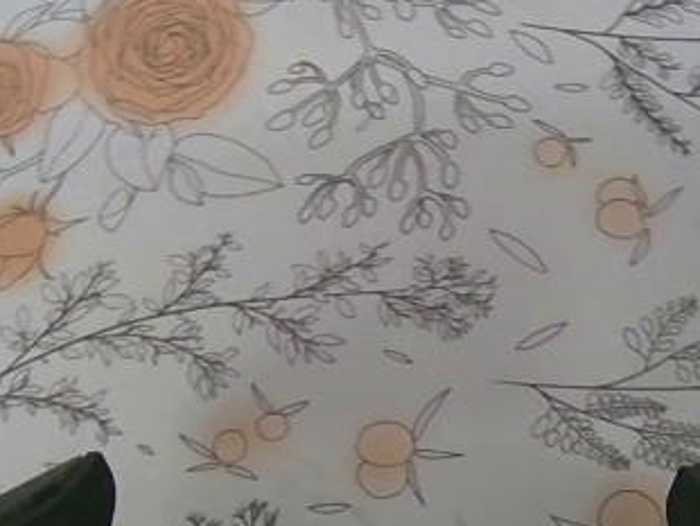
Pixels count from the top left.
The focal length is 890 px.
Is it the case that the point at (x=86, y=62) is closer to the camera than the point at (x=357, y=319)?
No
Along the viewing direction, how far away is the point at (x=326, y=353)? No need to be exact.
About 7 inches
Let me know the depth of the point at (x=696, y=118). No need to be exact.
About 7 inches
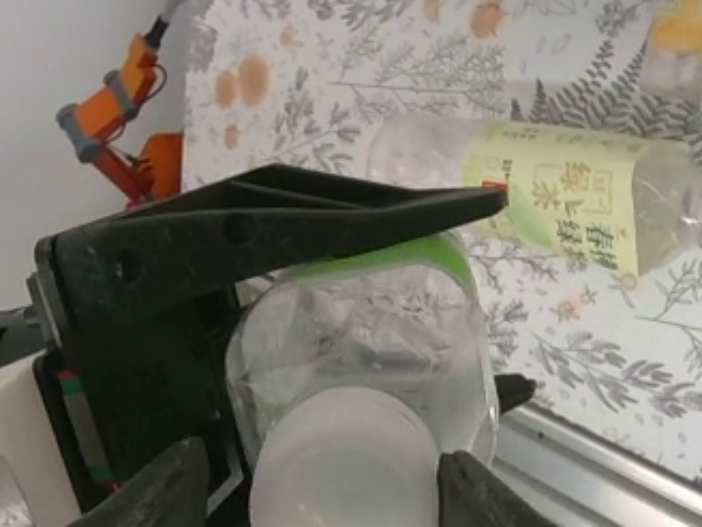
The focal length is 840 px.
Is it the case that the point at (x=242, y=50) is closer to the camera than the point at (x=572, y=268)?
No
Along the viewing direction, how far away is the point at (x=433, y=348)? No need to be exact.
About 7 inches
Let me know the depth of the point at (x=666, y=470). No need to be exact.
About 17 inches
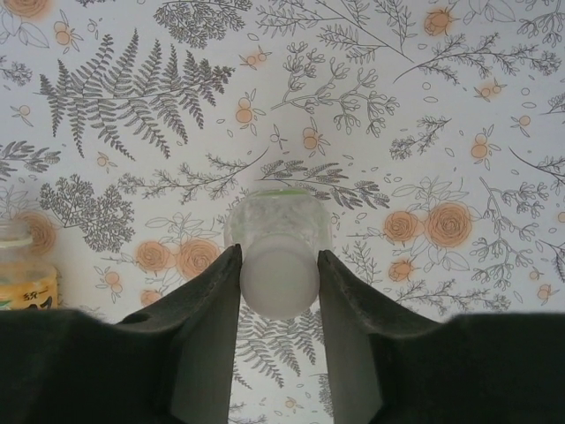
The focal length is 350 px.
Along the viewing direction, how far away is the point at (x=128, y=102)? No need to be exact.
About 11 inches
Let me know the depth of the point at (x=167, y=107). No need to be exact.
About 11 inches
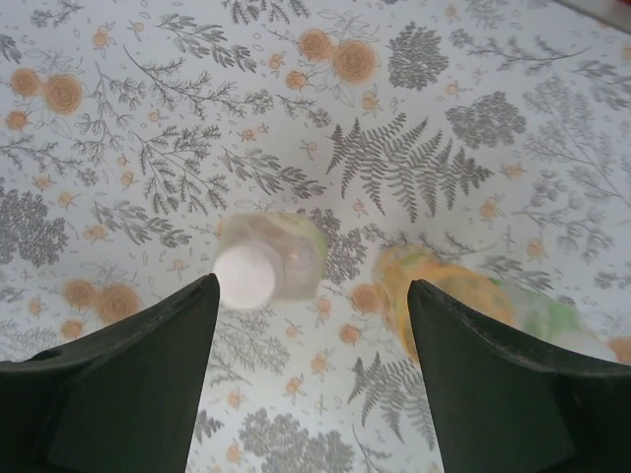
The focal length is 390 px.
Along the viewing direction, how far away is the point at (x=354, y=261)? No need to be exact.
About 15 inches
Let me know the depth of the point at (x=238, y=165). No need to be exact.
About 15 inches
